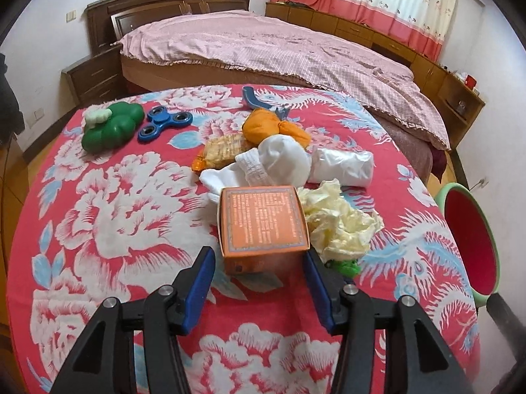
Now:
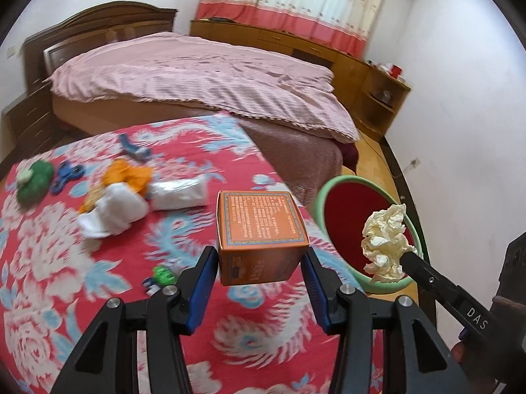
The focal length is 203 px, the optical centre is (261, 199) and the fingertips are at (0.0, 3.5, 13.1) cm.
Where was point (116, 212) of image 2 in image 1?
[275, 173]
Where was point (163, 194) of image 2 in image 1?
[331, 164]
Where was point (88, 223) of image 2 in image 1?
[218, 183]
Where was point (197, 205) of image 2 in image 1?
[359, 186]
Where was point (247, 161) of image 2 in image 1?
[386, 148]
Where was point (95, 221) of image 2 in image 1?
[230, 183]
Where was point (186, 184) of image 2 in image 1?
[356, 158]
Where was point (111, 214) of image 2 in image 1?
[268, 175]
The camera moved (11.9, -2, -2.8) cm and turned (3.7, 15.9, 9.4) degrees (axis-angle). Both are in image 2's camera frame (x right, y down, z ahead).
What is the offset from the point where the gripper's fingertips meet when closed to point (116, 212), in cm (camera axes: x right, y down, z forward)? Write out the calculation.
Same point in image 1: (275, 173)
Lens distortion: too large to triangulate
Depth by eye: about 16.8 cm
Right of the camera: about -14.8 cm
Down from the camera: about 1.3 cm
Offset = (right, down, depth) - fingertips = (-14.8, 1.3, 16.8) - (0.0, 3.5, 13.1) = (-14.8, -2.2, 3.7) cm
Is that point where the fingertips would close? no
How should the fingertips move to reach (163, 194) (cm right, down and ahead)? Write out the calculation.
Same point in image 1: (331, 164)
Lens distortion: too large to triangulate
Depth by eye: about 21.2 cm
Right of the camera: about -11.1 cm
Down from the camera: about -0.5 cm
Offset = (right, down, depth) - fingertips = (-11.1, -0.5, 21.2) - (0.0, 3.5, 13.1) = (-11.1, -4.0, 8.1) cm
Is that point where the fingertips would close? no
